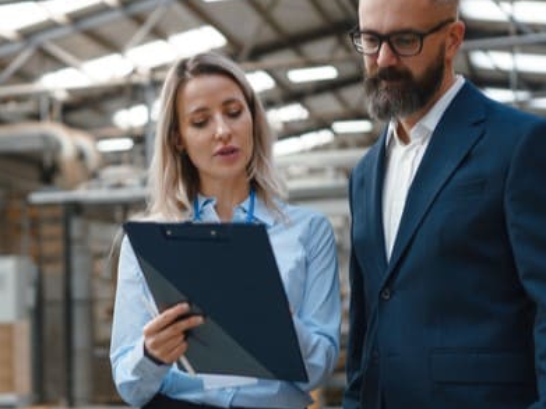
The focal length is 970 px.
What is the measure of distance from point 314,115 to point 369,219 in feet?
66.1

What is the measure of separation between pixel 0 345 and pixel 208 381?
6.37 meters

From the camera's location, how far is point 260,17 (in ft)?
55.6

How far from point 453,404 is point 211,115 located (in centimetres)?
72

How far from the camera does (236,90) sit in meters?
1.95

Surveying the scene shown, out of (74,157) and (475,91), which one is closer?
(475,91)

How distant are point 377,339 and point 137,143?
19.6m

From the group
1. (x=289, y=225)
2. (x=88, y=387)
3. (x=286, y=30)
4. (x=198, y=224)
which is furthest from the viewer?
(x=286, y=30)

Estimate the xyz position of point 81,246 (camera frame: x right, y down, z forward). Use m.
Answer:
(-2.96, 0.65, 14.86)

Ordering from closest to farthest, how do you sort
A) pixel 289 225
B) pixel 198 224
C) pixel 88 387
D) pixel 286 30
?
pixel 198 224
pixel 289 225
pixel 88 387
pixel 286 30

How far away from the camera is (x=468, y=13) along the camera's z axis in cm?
1892

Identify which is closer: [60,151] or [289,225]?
[289,225]

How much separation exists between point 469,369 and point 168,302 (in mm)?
527

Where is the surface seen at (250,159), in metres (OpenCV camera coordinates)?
(-0.05, -0.09, 1.99)

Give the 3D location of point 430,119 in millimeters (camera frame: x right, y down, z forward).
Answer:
(287, -156, 1826)

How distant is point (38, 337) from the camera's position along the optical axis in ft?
48.1

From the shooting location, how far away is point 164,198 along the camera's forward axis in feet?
6.48

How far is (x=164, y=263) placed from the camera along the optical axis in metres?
1.66

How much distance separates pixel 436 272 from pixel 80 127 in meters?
20.8

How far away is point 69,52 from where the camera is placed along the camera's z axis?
55.5 feet

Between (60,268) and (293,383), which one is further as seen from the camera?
(60,268)

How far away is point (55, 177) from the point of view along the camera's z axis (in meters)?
19.3

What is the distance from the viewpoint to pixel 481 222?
167 centimetres
